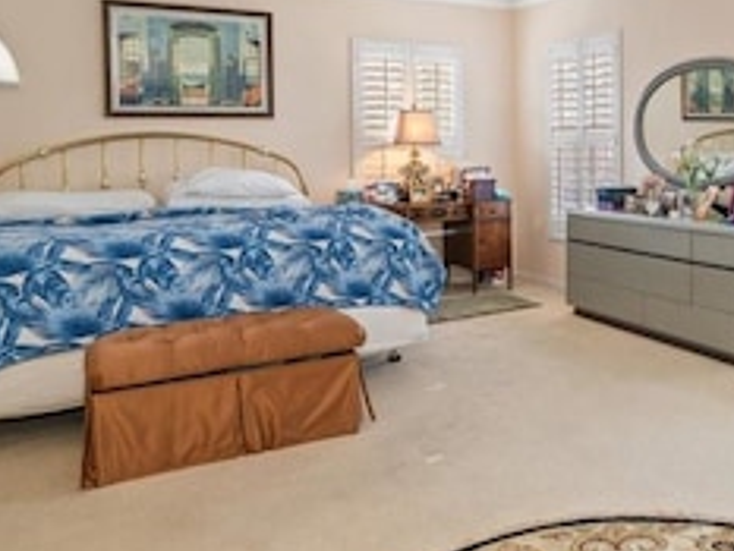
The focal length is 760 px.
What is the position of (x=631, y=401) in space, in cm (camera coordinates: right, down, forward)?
(135, 62, 374)

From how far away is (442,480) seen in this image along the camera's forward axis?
314cm

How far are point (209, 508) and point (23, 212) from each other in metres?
2.79

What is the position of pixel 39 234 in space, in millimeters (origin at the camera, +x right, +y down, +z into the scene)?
(-1506, -256, 4230)

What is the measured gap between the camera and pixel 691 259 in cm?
434

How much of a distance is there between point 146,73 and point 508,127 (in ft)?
10.3

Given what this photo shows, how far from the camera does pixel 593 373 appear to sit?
4.22 metres

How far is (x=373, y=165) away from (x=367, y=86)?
27.1 inches

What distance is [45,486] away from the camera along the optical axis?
11.4 feet

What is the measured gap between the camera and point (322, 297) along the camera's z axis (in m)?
4.23

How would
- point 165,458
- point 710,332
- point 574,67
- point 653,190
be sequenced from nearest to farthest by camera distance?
point 165,458, point 710,332, point 653,190, point 574,67

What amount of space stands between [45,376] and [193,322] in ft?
2.02

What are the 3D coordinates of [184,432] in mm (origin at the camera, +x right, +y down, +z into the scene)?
(-673, 605, 3551)

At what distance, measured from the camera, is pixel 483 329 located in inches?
212

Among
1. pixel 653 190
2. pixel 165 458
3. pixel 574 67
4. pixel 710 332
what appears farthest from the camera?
pixel 574 67

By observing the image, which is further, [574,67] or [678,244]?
[574,67]

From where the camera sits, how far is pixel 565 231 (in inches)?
233

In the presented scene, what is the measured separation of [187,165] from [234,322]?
2.78 metres

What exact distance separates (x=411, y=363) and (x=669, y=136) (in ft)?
7.97

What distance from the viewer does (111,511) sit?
3.20m

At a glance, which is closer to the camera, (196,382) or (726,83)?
(196,382)

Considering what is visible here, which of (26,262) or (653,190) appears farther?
(653,190)

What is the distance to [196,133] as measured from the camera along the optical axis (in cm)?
621
